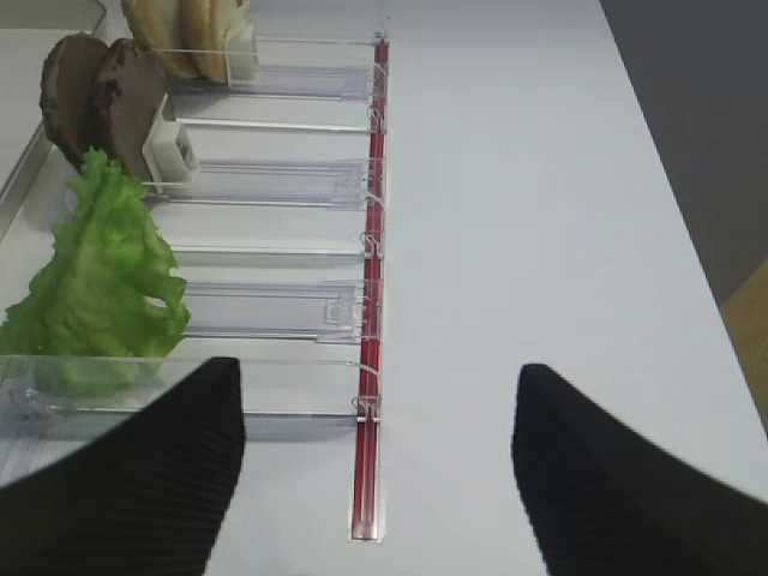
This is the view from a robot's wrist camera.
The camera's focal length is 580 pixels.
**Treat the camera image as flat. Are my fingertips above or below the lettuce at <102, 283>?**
The fingertips appear below the lettuce at <102, 283> in the camera image.

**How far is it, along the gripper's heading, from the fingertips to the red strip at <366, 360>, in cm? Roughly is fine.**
About 17 cm, forward only.

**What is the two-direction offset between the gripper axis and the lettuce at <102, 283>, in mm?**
To line the gripper up with the lettuce at <102, 283> in its own frame, it should move 127 mm to the left and 35 mm down.

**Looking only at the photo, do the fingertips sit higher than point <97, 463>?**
Yes.

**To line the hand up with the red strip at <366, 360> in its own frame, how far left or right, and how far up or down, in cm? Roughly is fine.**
Shift 1 cm to the left and 9 cm down.

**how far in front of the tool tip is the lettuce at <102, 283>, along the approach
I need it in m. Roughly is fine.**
The lettuce at <102, 283>: 0.14 m.

